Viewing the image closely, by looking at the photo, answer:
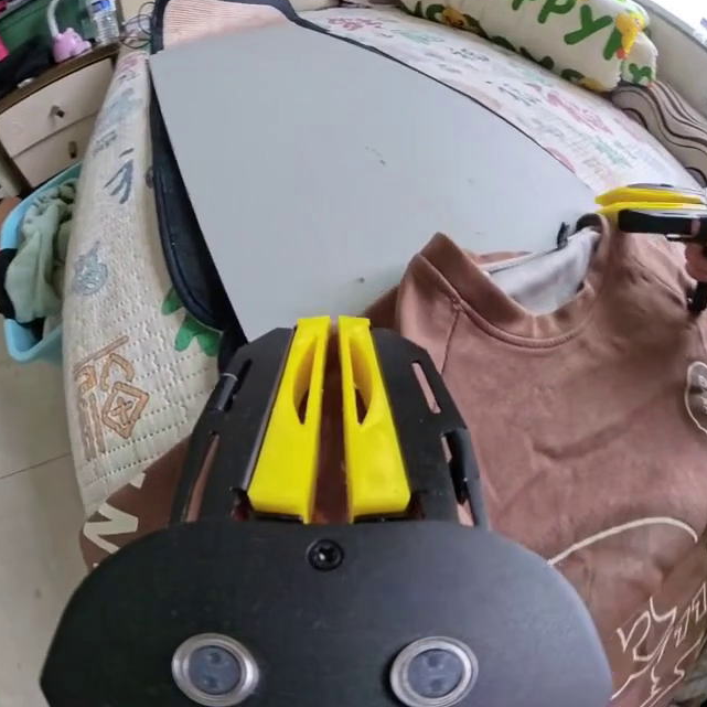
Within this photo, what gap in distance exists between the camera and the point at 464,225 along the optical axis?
24.2 centimetres

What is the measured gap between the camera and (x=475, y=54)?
584mm

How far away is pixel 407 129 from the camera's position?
309 millimetres

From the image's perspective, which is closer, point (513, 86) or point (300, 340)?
point (300, 340)

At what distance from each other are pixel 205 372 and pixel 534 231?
0.304 metres

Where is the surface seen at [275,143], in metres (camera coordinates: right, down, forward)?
(-0.082, -0.221, 0.273)

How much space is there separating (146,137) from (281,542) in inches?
19.15

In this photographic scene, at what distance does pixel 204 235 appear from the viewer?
212 millimetres

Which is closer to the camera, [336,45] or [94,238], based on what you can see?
[94,238]

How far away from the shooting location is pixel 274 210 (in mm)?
230

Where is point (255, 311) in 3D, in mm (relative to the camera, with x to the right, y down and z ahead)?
(-62, -26, 189)

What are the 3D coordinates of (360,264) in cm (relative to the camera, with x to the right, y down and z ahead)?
(0.5, -6.3, 21.4)

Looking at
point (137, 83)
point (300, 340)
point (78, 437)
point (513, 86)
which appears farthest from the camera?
point (513, 86)

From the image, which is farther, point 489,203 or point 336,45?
point 336,45

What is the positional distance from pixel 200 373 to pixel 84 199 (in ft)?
1.036

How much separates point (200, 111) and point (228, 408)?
17.12 inches

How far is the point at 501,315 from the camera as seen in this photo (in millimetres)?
182

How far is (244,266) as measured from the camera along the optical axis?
20.4 cm

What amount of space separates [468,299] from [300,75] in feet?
1.602

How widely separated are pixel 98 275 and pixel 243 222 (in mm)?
152

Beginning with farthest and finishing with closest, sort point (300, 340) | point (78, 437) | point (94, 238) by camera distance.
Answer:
point (94, 238) > point (78, 437) > point (300, 340)

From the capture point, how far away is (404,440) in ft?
0.254

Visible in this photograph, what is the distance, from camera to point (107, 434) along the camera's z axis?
17.1 cm
